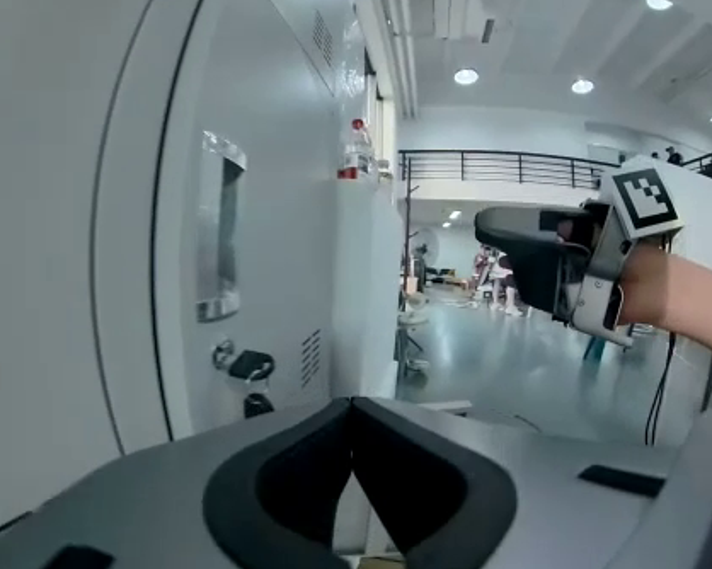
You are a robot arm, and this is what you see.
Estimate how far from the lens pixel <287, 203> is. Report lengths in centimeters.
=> 23.5 cm.
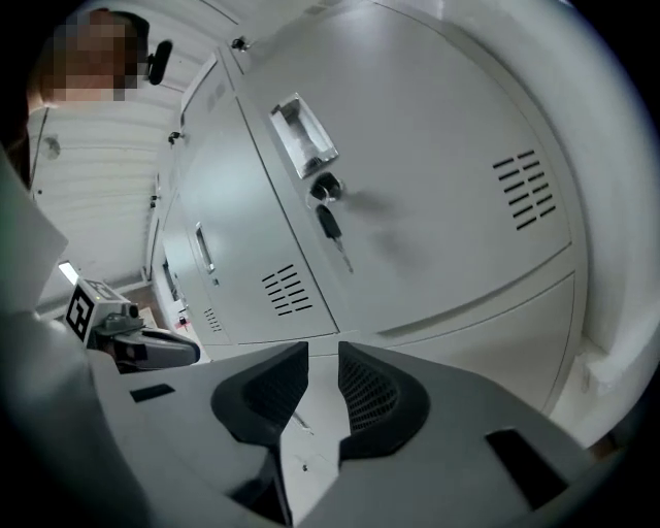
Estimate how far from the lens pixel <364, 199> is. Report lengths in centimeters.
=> 13.0 cm.
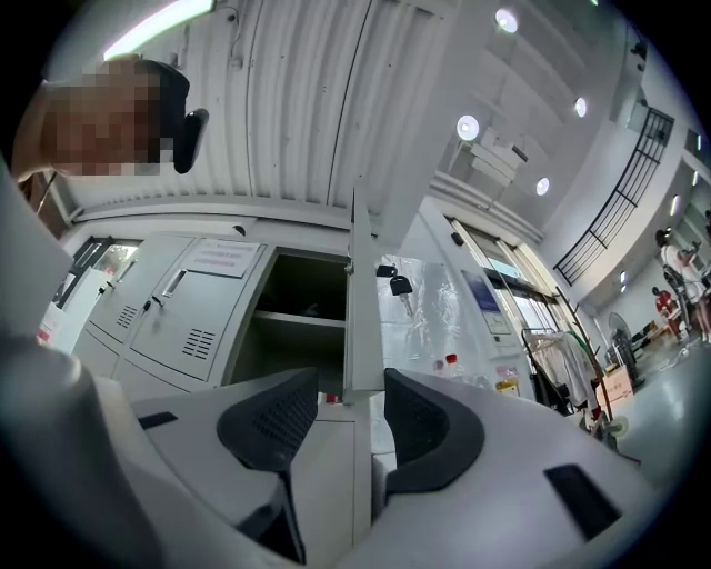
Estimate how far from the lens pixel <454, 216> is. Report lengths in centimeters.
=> 325.6 cm.
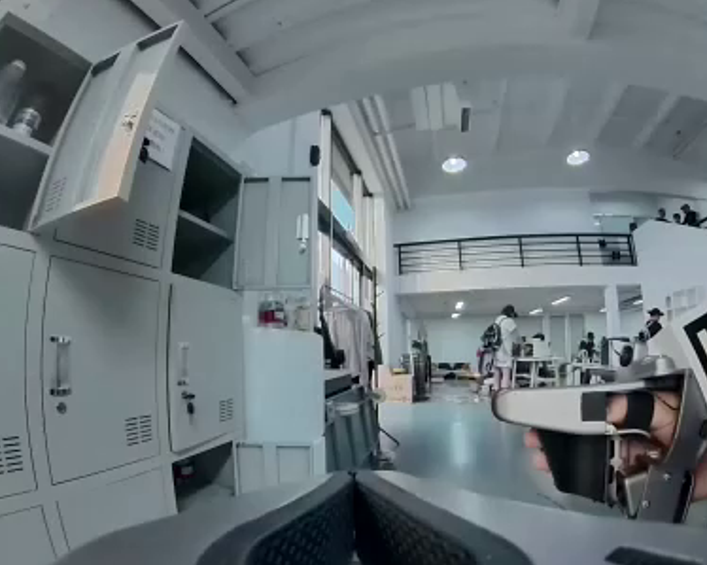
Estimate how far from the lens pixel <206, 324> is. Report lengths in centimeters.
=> 74.6 cm.
